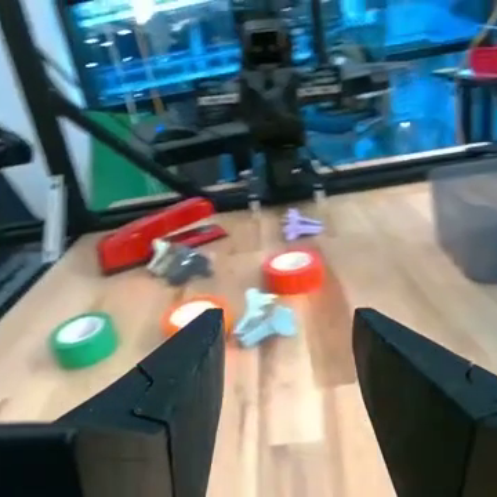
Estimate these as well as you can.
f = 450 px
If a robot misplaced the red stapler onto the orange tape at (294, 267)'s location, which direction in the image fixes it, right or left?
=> left
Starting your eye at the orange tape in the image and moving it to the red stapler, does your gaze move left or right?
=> left
